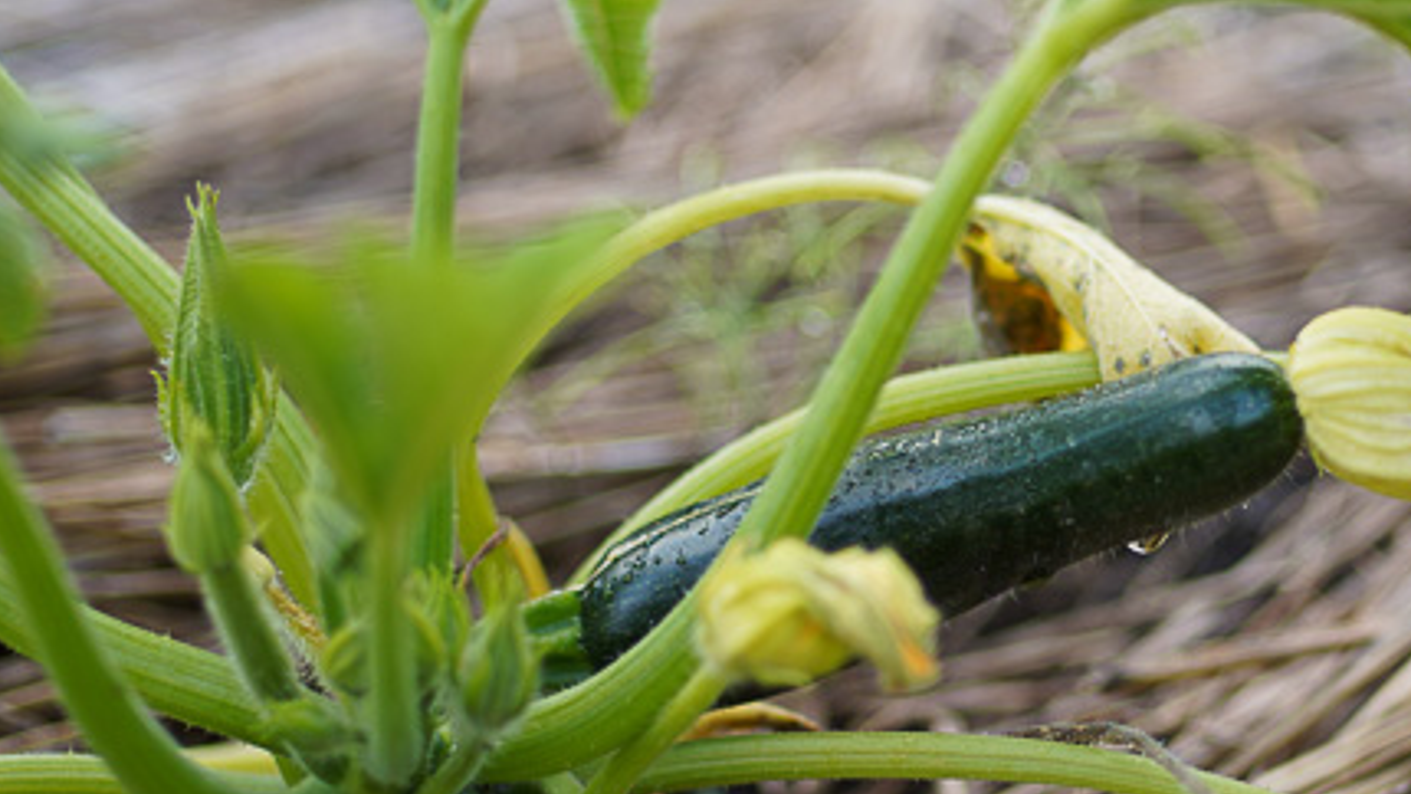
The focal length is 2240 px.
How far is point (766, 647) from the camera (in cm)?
40.3
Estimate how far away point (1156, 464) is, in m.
0.525
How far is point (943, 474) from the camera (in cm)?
52.7
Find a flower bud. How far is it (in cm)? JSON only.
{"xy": [815, 615], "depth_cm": 40.4}
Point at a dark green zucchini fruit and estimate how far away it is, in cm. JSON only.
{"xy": [999, 493], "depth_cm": 52.4}
